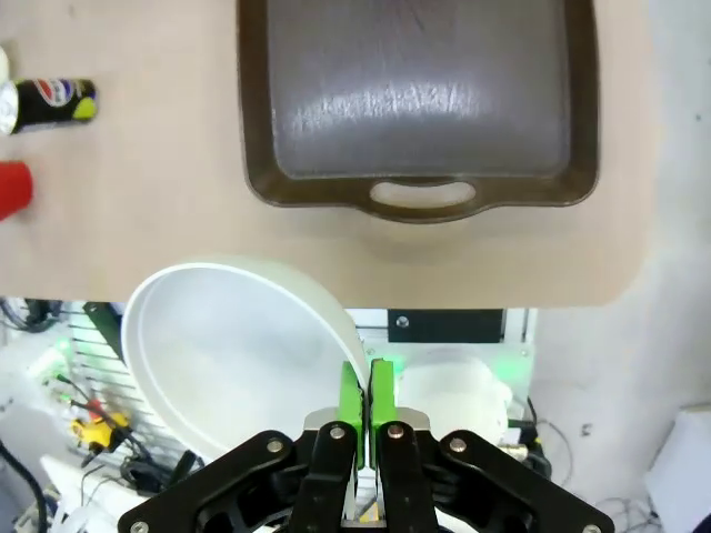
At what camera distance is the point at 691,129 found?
1.003m

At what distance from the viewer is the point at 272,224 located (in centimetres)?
35.7

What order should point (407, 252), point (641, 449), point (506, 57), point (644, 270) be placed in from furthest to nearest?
point (641, 449), point (644, 270), point (407, 252), point (506, 57)

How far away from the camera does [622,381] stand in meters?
1.385

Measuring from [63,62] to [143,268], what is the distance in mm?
266

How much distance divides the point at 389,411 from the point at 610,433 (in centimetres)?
189.6

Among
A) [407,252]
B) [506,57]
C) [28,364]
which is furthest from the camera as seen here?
[28,364]

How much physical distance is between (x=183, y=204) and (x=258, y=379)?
248mm

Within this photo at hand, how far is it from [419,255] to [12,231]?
1.778 feet

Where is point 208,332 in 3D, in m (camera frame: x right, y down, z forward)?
(-0.069, 0.026, 0.172)

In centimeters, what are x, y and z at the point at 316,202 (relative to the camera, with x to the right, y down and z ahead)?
(-3.6, -5.8, 31.7)

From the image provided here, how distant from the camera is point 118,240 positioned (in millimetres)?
387

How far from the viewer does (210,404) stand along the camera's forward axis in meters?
0.181

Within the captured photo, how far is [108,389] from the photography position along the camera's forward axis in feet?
2.203

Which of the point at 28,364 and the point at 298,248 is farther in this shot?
the point at 28,364

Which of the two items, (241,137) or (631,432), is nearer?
(241,137)

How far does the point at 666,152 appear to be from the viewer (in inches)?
41.67

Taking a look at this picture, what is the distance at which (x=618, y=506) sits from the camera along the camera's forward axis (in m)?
1.658

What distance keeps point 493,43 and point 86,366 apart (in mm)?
847

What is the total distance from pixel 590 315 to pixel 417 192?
128.3 centimetres

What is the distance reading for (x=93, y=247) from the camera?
395mm

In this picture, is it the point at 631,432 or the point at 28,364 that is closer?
the point at 28,364

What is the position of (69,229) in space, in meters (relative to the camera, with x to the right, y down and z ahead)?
(-0.349, -0.056, 0.392)
